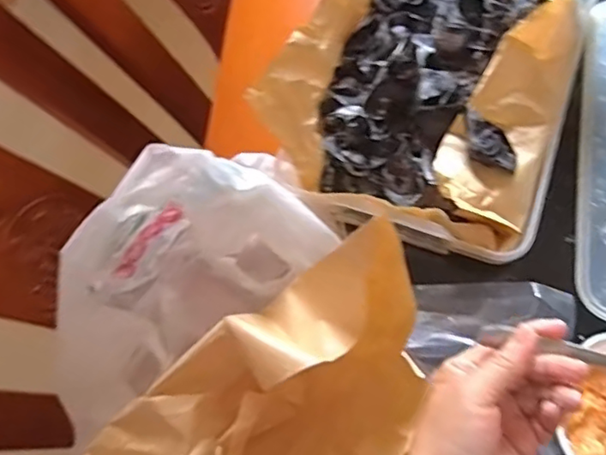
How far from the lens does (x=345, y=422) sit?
49.8 centimetres

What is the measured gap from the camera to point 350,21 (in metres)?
0.537

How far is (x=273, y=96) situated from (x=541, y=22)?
234mm

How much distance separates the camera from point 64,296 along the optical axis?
0.476 meters

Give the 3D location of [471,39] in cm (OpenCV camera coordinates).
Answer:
(15.8, -17.7, 51.1)

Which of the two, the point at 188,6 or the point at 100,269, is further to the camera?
the point at 188,6

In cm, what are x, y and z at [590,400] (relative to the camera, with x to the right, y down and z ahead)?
(21.0, 12.7, 41.2)

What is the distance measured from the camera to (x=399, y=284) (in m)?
0.406

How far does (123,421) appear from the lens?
0.478 metres

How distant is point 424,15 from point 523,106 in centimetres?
13.9

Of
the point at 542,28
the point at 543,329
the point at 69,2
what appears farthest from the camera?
the point at 69,2

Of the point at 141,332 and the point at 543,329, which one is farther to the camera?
the point at 141,332

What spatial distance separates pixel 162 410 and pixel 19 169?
1.302ft

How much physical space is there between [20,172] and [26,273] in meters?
0.117

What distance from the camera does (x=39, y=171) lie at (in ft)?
2.443

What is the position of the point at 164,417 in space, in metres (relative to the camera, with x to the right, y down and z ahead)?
(-0.098, 0.137, 0.467)

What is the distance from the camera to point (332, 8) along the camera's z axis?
20.25 inches

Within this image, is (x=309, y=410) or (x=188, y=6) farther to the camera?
(x=188, y=6)

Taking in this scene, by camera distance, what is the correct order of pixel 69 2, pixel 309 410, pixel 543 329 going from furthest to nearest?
1. pixel 69 2
2. pixel 309 410
3. pixel 543 329

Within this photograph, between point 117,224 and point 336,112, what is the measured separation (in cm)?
20.3

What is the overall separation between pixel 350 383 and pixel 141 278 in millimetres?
254

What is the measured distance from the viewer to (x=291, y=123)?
49.6 centimetres

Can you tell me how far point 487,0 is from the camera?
50.9 centimetres
